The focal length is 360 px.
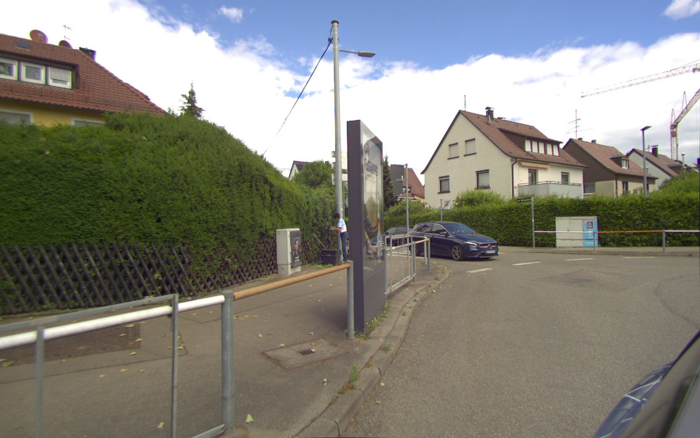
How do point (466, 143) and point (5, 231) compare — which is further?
point (466, 143)

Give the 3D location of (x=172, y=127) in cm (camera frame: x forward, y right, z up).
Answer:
(645, -308, 150)

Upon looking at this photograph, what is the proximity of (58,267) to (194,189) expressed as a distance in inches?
83.1

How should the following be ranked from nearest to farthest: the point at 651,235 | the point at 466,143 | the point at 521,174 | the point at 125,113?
the point at 125,113, the point at 651,235, the point at 521,174, the point at 466,143

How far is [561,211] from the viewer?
66.0 feet

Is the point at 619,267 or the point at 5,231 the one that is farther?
the point at 619,267

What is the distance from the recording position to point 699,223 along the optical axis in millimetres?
18203

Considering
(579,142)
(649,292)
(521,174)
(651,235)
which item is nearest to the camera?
(649,292)

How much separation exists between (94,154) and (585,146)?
147ft

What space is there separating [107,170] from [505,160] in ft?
92.5

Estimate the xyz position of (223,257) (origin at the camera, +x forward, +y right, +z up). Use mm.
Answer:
(6883, -2311, -770)

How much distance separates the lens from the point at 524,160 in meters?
28.2

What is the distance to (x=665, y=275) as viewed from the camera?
32.1 feet

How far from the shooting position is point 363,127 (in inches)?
179

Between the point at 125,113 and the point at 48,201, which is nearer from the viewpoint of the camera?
the point at 48,201

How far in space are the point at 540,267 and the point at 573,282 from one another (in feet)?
8.85

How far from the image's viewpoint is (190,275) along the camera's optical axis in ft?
19.7

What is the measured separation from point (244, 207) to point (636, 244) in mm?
20790

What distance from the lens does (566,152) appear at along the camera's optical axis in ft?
110

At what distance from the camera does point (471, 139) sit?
3123cm

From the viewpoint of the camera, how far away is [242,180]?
743cm

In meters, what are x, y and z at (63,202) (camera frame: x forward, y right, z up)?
(5.14, -4.00, 0.17)

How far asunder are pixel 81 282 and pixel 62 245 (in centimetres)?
57
